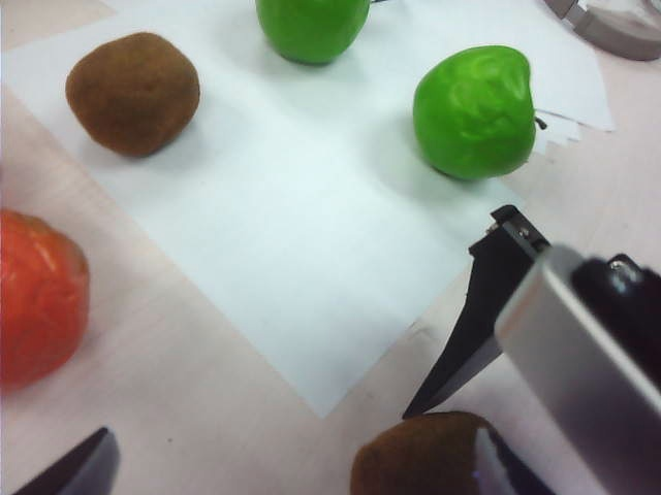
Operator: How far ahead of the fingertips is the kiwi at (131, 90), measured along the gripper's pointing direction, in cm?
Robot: Looks like 18.7 centimetres.
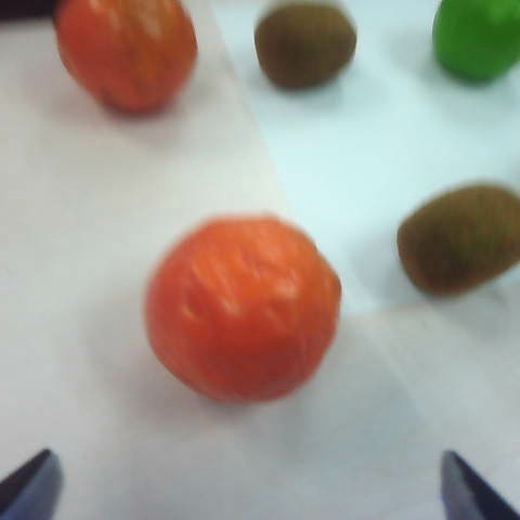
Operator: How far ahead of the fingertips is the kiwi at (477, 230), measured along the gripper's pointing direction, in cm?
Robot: Looks like 14.0 centimetres.
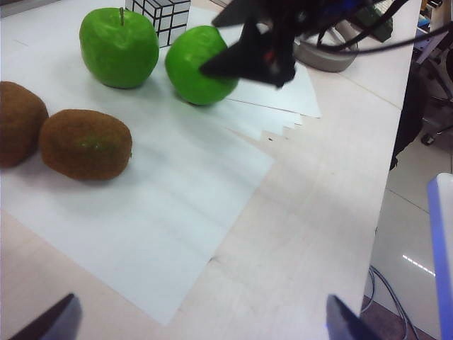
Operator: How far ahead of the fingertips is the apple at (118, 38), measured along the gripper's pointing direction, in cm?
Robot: Looks like 26.5 centimetres.
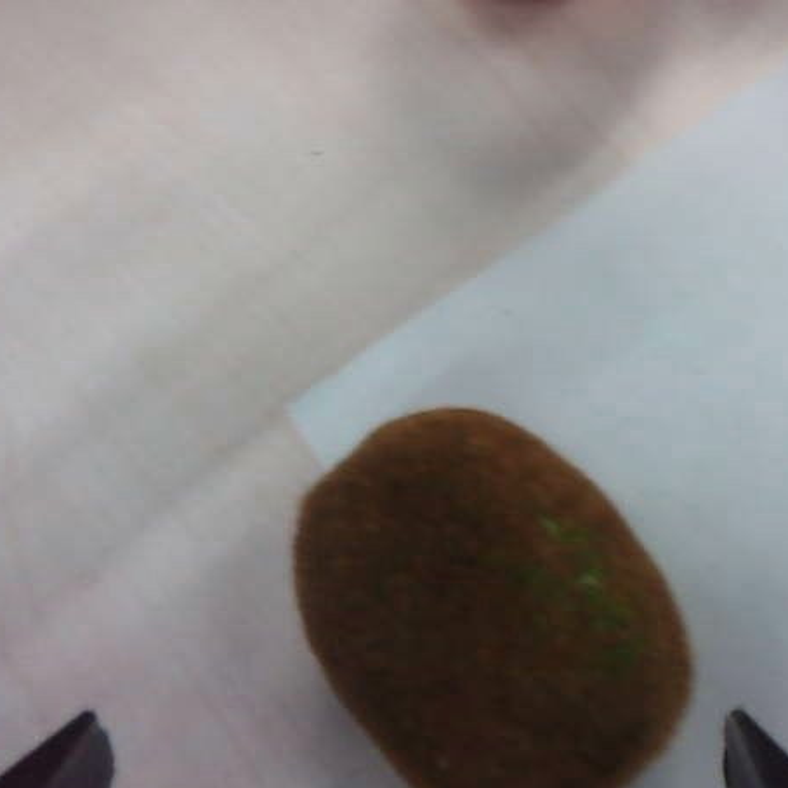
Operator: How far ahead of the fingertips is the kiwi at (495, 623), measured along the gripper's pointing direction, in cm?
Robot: Looks like 1.8 centimetres.
